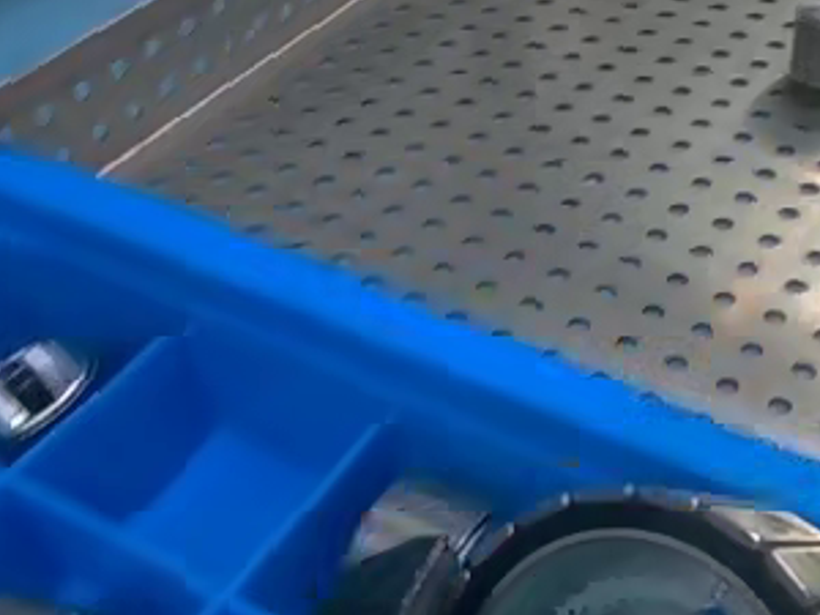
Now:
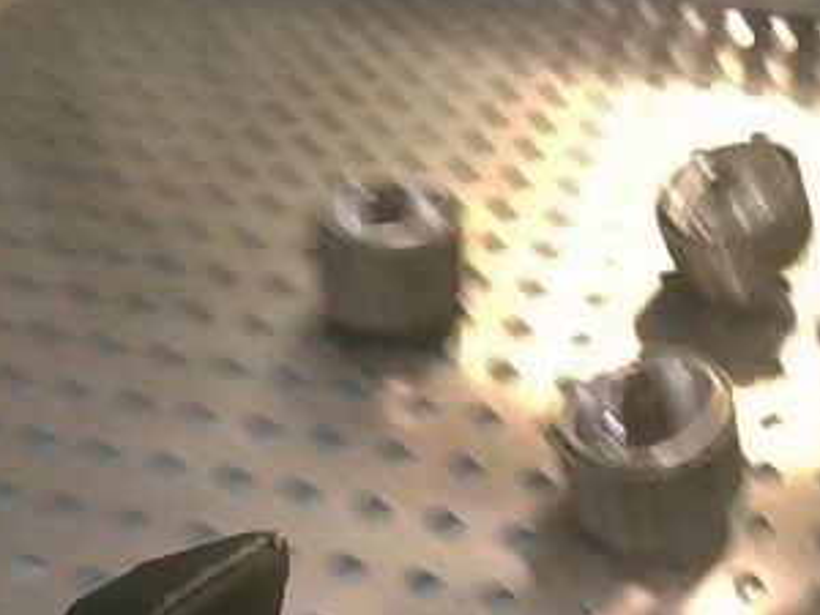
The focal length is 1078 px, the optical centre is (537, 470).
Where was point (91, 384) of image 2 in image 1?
[628, 99]
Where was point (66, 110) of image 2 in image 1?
out of view
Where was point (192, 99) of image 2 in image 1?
out of view
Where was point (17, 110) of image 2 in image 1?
out of view
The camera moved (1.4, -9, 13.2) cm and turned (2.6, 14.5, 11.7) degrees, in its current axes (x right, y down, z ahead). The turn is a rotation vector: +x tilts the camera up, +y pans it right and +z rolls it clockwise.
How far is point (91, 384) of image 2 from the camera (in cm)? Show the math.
Same point in image 1: (628, 99)
Lens distortion: small
Corrected for the turn = (628, 99) rotated by (-2.6, -14.5, -11.7) degrees = (282, 163)
Disparity in y = 163 - 384 = -221 px
Pixels from centre = 163 - 470 = -307 px
Depth = (focal length * move down - pixels from centre * move ahead) / disparity = (1078 * (-9) - (-307) * 13.2) / (-221) = (-9702 - (-4052.4)) / (-221) = -5649.6 / (-221) = 25.6 cm
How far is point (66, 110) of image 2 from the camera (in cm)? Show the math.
Same point in image 1: out of view, so can't triangulate
Depth ≈ 33.7 cm
